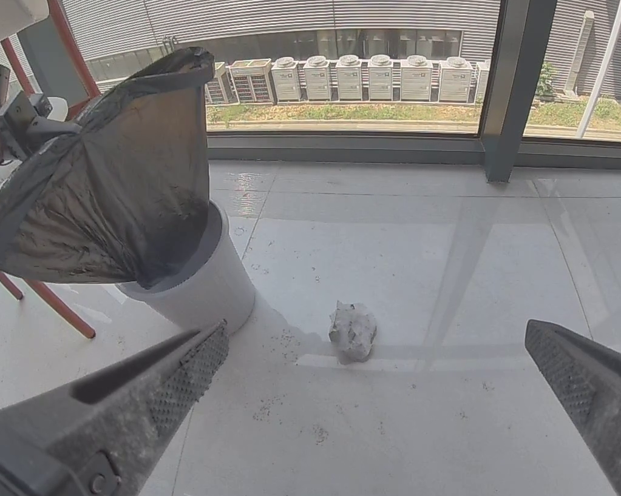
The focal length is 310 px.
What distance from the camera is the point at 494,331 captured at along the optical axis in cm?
57.4

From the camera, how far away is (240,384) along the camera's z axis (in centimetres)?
62.0

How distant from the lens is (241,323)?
0.684 m

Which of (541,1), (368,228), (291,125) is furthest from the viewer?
(291,125)

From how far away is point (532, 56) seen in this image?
1.611 feet

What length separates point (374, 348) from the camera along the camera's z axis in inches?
24.24

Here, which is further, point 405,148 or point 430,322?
point 405,148

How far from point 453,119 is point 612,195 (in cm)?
57.1

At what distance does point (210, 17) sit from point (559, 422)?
1.260 m

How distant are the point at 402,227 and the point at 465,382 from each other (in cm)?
39.2

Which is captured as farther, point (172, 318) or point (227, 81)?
point (227, 81)

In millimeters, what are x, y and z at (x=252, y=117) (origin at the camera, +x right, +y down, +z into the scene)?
(-205, -420, 990)

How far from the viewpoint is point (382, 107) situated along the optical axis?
0.857 metres

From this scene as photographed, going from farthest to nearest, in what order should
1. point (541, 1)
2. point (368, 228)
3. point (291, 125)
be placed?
point (291, 125)
point (368, 228)
point (541, 1)

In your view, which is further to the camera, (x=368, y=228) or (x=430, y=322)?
(x=368, y=228)

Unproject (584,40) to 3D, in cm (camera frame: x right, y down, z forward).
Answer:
(72.0, -52.5, 50.7)

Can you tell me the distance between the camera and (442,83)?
749 mm

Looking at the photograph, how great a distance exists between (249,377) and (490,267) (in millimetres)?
564

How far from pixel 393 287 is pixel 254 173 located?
1.869 ft

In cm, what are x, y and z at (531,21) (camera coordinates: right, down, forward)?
(44.9, -45.7, 43.4)

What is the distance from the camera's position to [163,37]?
0.812 m

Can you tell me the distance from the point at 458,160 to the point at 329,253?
0.488 m

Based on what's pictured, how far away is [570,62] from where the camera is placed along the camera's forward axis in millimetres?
570
